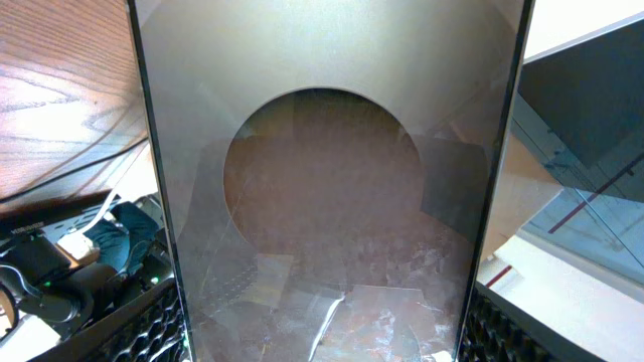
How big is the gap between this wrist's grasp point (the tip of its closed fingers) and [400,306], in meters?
0.023

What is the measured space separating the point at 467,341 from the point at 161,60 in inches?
4.10

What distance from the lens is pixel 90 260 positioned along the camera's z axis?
45.0 cm

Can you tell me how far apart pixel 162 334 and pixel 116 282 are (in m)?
0.429

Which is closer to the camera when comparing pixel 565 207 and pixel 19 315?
pixel 19 315

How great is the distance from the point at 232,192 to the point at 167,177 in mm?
16

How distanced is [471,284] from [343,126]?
0.054 metres

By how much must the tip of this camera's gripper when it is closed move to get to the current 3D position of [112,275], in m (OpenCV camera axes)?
(-0.289, 0.094, 0.347)

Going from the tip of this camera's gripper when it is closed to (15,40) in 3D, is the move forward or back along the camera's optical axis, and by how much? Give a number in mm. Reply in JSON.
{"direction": "forward", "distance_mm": 139}

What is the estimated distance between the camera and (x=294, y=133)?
0.073 meters

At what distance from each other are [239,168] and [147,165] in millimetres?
639

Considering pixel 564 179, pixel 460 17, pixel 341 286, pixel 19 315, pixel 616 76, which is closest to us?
pixel 460 17

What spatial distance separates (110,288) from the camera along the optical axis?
426 millimetres

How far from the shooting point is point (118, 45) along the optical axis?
0.316 metres

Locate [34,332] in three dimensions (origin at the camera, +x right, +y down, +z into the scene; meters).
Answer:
(-0.359, 0.187, 0.401)

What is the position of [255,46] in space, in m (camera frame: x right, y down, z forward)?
(-0.014, -0.028, 0.067)

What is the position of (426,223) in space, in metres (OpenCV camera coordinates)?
(0.025, 0.010, 0.080)

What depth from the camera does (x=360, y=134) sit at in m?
0.073

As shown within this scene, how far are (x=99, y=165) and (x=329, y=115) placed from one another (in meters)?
0.530

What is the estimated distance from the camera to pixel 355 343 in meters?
0.093

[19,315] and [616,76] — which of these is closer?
[19,315]

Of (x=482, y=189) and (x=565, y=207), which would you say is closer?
(x=482, y=189)

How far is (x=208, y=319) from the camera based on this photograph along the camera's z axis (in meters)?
0.091

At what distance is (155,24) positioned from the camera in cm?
6.5

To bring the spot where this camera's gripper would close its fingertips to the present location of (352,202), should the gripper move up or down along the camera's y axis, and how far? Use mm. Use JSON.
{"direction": "up", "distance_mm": 29}

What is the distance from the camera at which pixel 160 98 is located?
0.070 meters

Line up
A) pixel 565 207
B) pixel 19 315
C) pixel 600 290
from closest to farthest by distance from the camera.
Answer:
1. pixel 19 315
2. pixel 600 290
3. pixel 565 207
